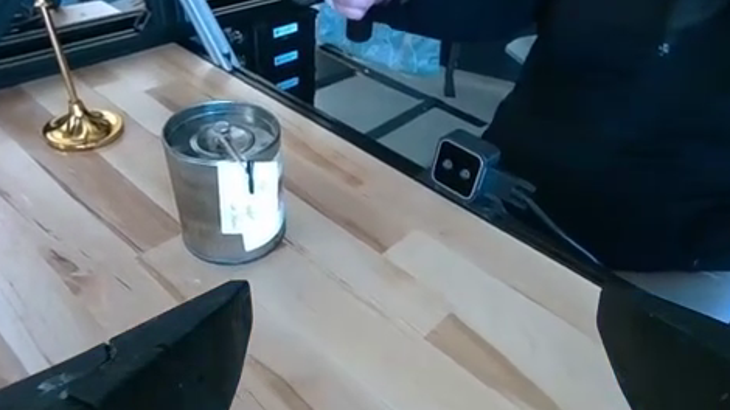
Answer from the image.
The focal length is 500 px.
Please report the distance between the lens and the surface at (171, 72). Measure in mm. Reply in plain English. It's 599 mm away.
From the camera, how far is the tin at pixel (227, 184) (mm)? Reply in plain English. Looks like 320 mm.
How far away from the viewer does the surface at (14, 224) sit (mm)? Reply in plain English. Maybe 388 mm.
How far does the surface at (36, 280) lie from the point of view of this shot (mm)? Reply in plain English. Around 348 mm.
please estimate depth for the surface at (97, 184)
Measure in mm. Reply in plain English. Close to 433 mm.
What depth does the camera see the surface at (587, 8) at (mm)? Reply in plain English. Maybe 506 mm.
